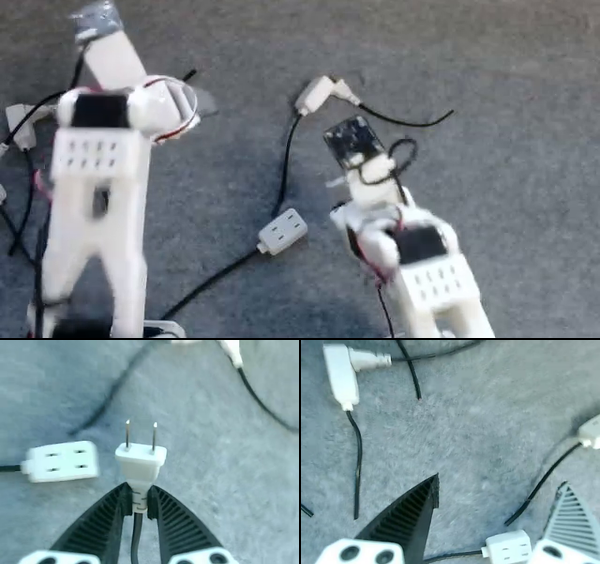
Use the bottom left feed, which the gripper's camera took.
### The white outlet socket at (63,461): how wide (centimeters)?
Best guess: 3.2cm.

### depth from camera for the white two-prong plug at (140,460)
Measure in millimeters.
Around 115mm.

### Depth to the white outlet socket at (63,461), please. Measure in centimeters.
It's roughly 18.3cm from the lens.

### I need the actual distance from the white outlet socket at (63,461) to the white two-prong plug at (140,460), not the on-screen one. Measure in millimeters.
Approximately 97mm.

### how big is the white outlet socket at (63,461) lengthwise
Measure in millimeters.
69mm or so.

